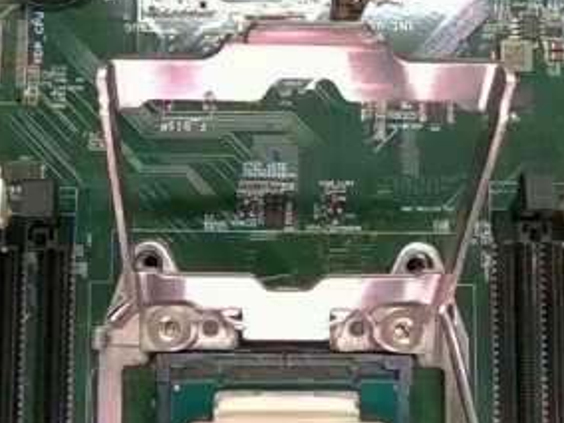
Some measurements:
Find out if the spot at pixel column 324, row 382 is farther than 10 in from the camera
no
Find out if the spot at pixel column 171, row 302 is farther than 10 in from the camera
no
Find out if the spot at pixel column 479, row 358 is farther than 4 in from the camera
yes
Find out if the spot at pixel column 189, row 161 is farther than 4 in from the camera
yes
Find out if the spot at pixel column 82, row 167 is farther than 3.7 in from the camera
yes
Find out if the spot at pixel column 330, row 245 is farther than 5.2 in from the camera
yes
